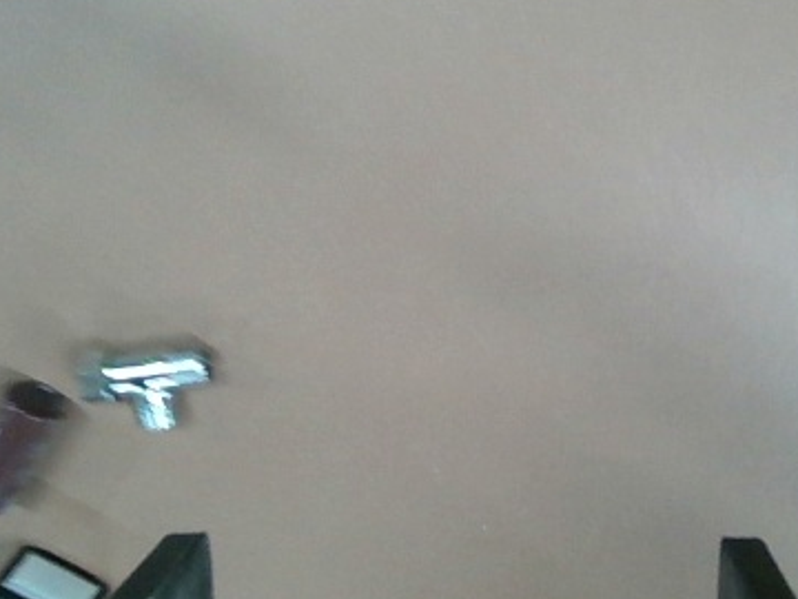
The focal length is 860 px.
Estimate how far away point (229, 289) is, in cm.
42.0
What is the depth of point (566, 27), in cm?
40.5
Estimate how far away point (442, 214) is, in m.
0.420
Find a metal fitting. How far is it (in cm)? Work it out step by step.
Pixel: (145, 378)
Edges: (144, 348), (148, 428)
Span in pixels = sqrt((148 - 144)**2 + (428 - 348)**2) = 80 px
True span ~ 3.9 cm
Depth = focal length * true span / span in pixels = 860 * 3.9 / 80 = 41.9 cm
